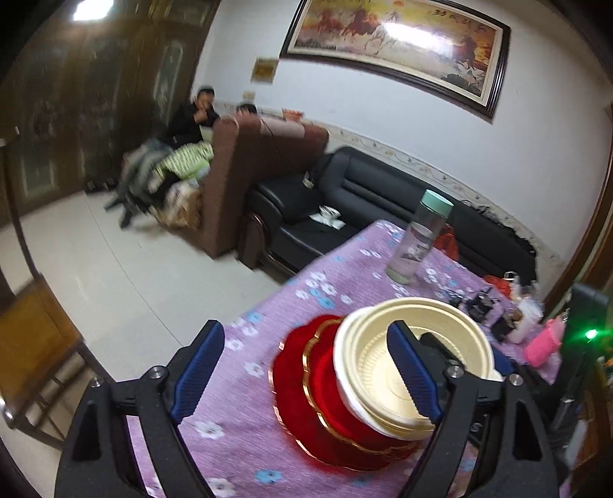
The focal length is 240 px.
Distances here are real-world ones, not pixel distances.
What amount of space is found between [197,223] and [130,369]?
3.180 ft

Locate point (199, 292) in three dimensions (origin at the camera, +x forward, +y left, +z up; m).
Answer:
(1.257, 0.616, -0.202)

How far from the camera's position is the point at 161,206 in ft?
4.796

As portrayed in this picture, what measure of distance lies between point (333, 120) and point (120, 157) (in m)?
2.410

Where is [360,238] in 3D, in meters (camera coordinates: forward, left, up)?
(0.605, -0.141, 0.050)

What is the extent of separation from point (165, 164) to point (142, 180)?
0.881 feet

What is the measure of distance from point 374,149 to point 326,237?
90.3 cm

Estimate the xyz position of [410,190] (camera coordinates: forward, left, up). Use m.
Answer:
(1.441, -0.704, 0.458)

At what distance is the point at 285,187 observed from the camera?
1416mm

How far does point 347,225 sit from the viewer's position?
155.3cm

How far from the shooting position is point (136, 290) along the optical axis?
1100 millimetres

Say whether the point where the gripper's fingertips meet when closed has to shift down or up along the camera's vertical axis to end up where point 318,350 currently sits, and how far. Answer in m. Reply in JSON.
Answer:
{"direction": "down", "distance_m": 0.060}

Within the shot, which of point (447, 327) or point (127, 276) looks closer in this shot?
point (447, 327)

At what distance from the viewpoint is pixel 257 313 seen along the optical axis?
1.054 feet

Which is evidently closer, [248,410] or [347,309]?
[248,410]

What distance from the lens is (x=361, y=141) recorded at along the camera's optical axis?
5.549ft

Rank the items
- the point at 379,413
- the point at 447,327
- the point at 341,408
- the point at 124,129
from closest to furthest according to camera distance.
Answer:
the point at 379,413 < the point at 341,408 < the point at 447,327 < the point at 124,129

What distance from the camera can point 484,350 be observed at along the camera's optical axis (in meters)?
0.165

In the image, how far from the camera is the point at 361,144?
5.571 feet

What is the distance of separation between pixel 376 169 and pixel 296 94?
42.27 inches

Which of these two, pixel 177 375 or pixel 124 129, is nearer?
pixel 177 375

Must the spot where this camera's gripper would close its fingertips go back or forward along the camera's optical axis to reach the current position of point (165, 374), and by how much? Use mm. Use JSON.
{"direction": "back", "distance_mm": 63}

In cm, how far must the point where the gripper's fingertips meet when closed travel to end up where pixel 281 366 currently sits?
11.8

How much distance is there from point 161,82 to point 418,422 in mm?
3290

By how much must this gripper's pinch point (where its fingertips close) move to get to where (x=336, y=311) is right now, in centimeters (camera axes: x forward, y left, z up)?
(23.5, -4.8, -5.0)

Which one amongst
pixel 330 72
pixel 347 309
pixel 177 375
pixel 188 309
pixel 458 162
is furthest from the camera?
pixel 330 72

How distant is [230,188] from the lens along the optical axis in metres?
1.240
